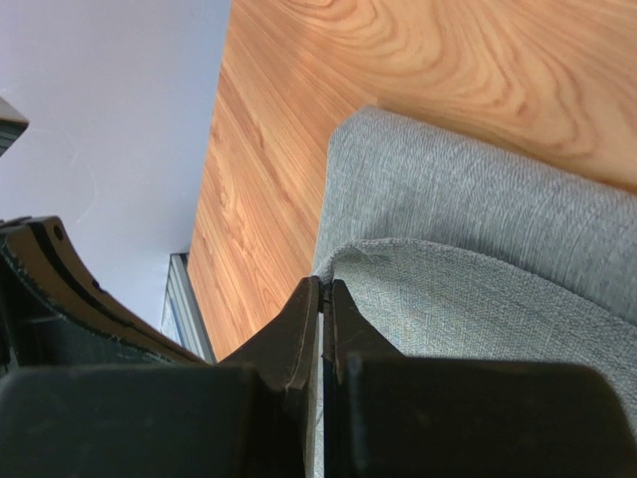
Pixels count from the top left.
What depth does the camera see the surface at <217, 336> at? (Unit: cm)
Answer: 45.3 cm
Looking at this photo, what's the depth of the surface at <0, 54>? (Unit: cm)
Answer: 35.9 cm
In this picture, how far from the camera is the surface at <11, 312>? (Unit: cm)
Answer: 17.3 cm
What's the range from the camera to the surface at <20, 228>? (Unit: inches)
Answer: 7.0 in
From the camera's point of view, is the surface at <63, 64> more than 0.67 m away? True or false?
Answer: false
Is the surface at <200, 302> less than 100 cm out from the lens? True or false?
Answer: true
